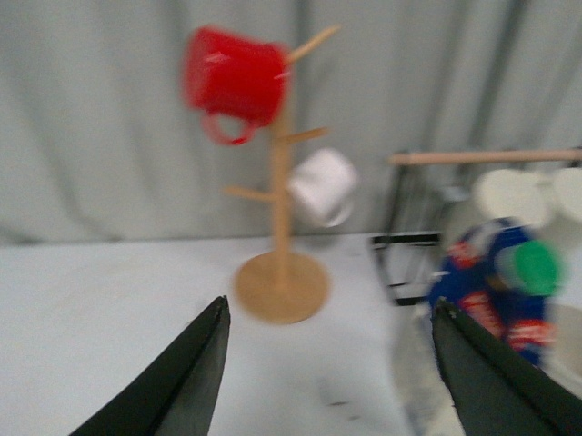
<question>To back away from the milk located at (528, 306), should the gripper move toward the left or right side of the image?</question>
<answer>left</answer>
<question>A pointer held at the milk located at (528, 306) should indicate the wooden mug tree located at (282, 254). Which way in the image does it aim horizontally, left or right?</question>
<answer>left</answer>
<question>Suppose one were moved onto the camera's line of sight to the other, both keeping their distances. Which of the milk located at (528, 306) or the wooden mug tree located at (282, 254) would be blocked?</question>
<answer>the wooden mug tree</answer>
